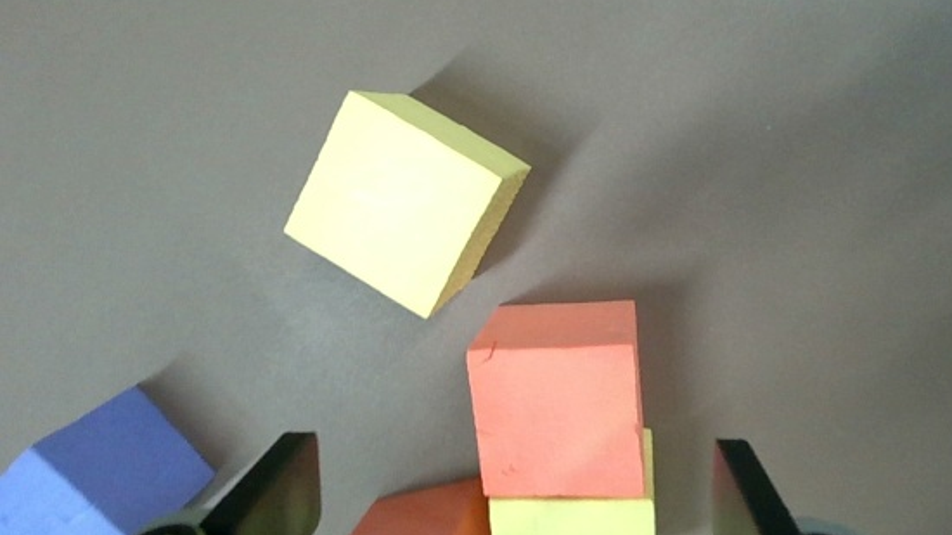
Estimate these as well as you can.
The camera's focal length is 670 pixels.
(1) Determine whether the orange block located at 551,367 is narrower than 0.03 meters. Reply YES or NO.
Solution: NO.
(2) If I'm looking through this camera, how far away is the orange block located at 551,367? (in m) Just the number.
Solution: 0.249
